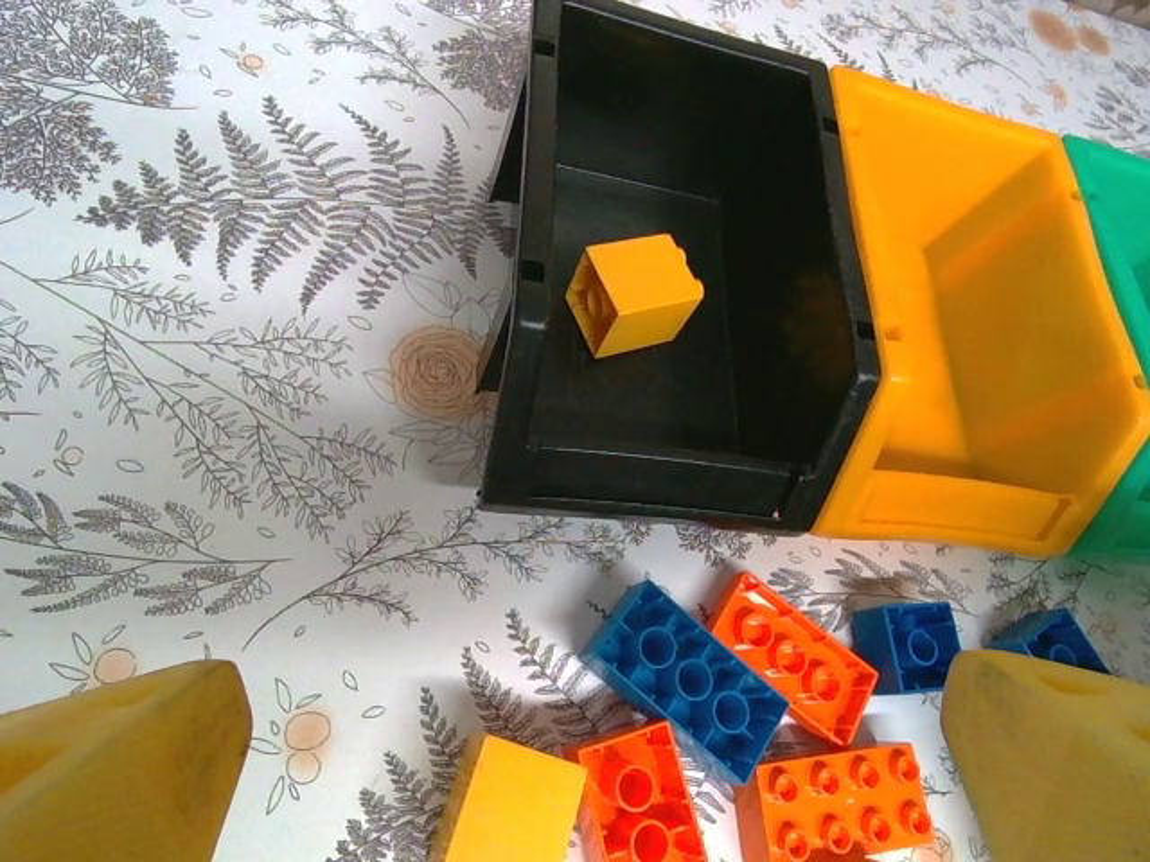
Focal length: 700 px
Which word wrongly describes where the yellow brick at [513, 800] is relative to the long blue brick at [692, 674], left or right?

Right.

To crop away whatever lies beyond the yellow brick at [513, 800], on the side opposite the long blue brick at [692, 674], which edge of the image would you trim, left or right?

Left.

